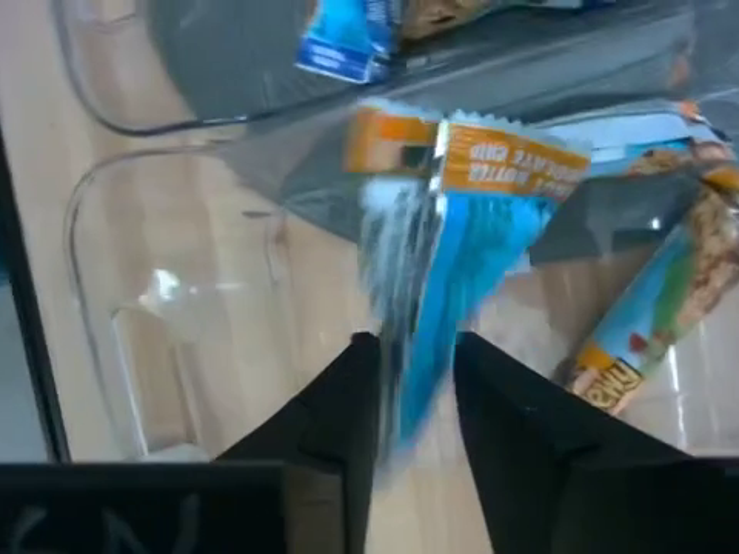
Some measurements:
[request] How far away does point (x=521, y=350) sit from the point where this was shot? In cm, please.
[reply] Roughly 22.7 cm.
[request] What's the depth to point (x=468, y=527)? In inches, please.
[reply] That's 9.6 in.
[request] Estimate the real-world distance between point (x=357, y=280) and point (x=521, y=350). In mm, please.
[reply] They're about 84 mm apart.
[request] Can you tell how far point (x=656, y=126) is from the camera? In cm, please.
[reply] 17.1 cm, roughly.
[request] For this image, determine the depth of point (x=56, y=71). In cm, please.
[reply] It's roughly 29.5 cm from the lens.
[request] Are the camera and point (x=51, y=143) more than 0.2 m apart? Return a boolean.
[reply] True
